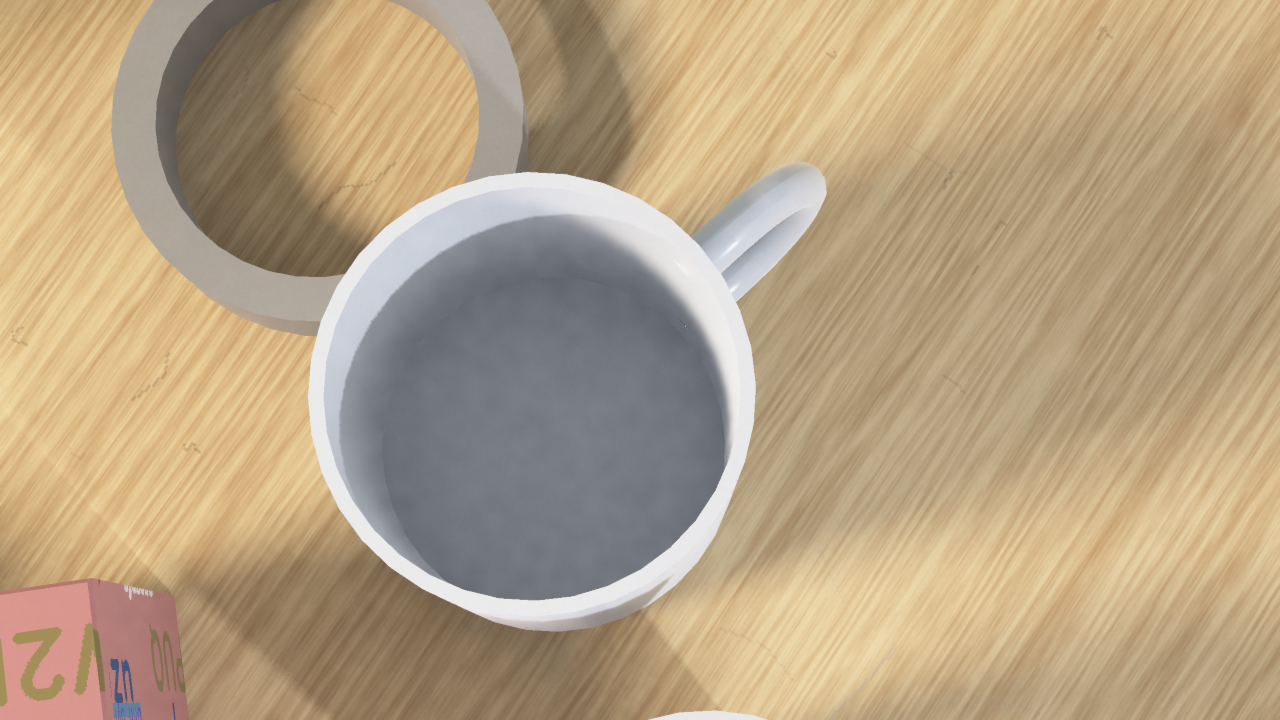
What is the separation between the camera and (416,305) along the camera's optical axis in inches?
21.16

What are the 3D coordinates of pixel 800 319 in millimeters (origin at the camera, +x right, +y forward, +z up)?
(39, 577, 10)

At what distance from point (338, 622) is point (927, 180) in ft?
0.58

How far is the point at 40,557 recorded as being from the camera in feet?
1.87

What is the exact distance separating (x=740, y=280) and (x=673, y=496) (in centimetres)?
5.6

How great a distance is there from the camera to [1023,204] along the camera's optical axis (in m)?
0.58

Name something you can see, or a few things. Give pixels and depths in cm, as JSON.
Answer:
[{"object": "mug", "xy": [547, 389], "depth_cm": 57.1}]

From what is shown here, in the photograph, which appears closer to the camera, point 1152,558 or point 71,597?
point 71,597

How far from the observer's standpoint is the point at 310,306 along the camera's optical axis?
554mm

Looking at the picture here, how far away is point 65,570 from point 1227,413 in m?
0.28

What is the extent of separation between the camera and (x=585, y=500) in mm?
567

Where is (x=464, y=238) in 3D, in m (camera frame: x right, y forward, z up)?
(-0.037, 0.508, 0.026)

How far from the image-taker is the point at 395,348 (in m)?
0.55

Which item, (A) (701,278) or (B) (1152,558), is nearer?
(A) (701,278)

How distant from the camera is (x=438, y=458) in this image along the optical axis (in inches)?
22.39

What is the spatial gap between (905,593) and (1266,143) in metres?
0.14

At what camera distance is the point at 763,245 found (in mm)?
542
